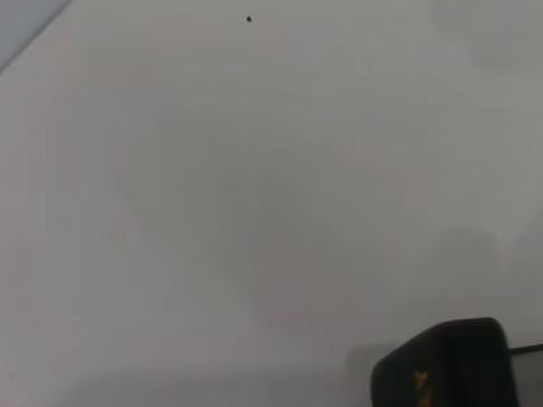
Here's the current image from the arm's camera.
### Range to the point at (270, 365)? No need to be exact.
About 28 cm.

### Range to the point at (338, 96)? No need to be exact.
About 30 cm.

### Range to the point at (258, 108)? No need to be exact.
About 31 cm.

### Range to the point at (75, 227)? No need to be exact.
About 31 cm.

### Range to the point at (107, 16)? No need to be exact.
About 34 cm.

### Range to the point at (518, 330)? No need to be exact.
About 26 cm.

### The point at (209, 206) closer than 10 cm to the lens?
No.

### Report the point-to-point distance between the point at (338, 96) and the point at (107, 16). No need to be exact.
About 11 cm.

